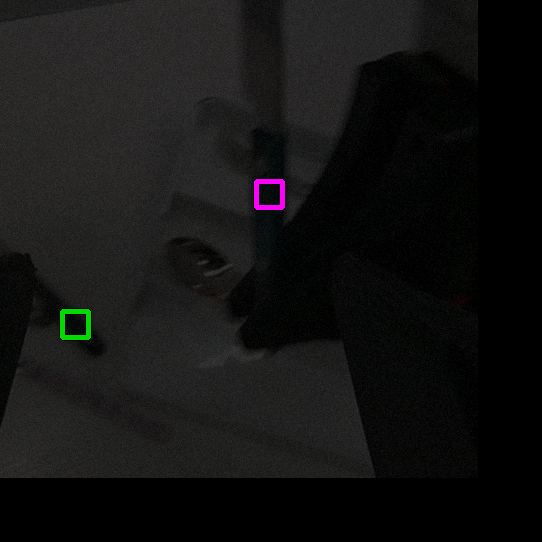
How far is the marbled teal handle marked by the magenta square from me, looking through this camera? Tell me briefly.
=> I'd estimate 8.2 in.
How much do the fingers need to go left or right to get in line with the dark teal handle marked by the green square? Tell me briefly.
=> For the dark teal handle marked by the green square: 3.5 in to the left.
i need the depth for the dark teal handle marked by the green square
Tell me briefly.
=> Its depth is about 15.7 in.
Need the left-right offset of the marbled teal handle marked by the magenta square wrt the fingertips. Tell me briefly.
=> About 1.2 in to the right, I think.
